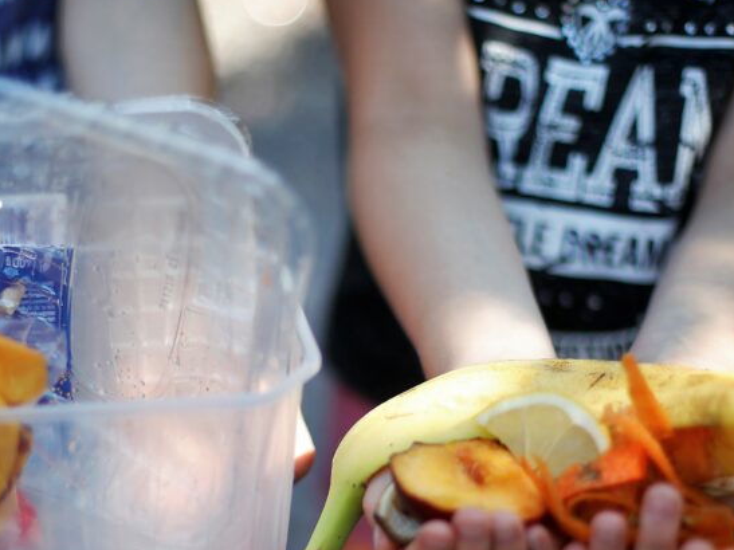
<question>Estimate the true distance between the banana peel at (666, 403) and the lemon slice at (545, 429). Answer in a sentence.</question>
<answer>They're about 45 millimeters apart.</answer>
<question>Going by depth from the camera, is the spot at pixel (628, 259) the nearer one relative to the lemon slice at (545, 429)?</question>
<answer>No</answer>
<question>Is the spot at pixel (529, 227) farther from the camera than the peach slice at (463, 479)?</question>
<answer>Yes</answer>
<question>Compute the depth of the banana peel at (666, 403) in camera coordinates. Tell me briefly.</question>
<answer>About 642 millimeters.</answer>
<question>Would you say the clear plastic container at (137, 362) sits under 270 millimeters away from the camera?</question>
<answer>No</answer>
